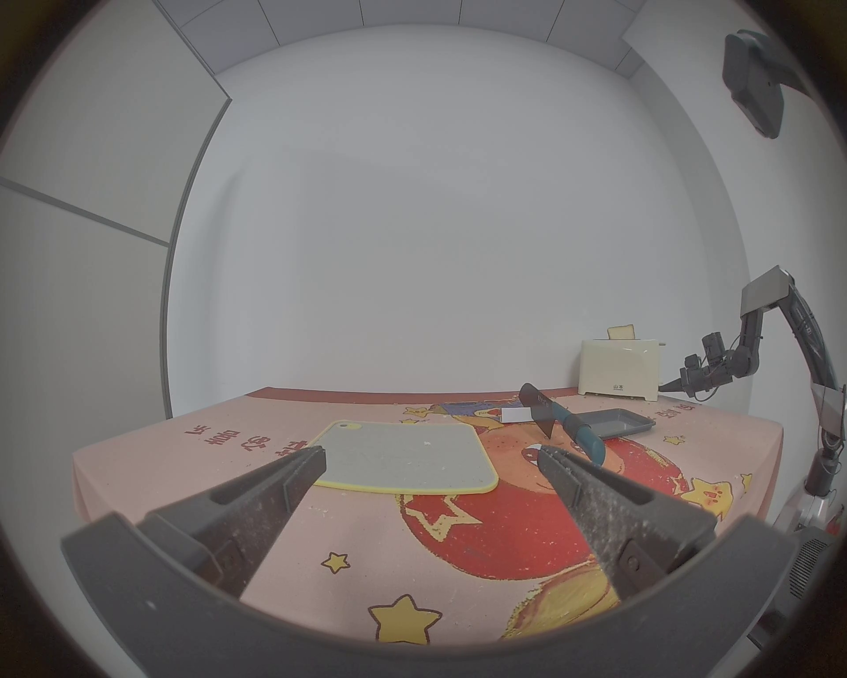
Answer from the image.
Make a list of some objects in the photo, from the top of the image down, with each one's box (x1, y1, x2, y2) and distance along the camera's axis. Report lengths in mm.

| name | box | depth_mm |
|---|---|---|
| cream toaster | [578, 339, 660, 401] | 476 |
| teal handled hammer | [519, 383, 606, 466] | 344 |
| dark grey tray | [577, 408, 656, 440] | 346 |
| grey cutting board | [311, 421, 498, 494] | 281 |

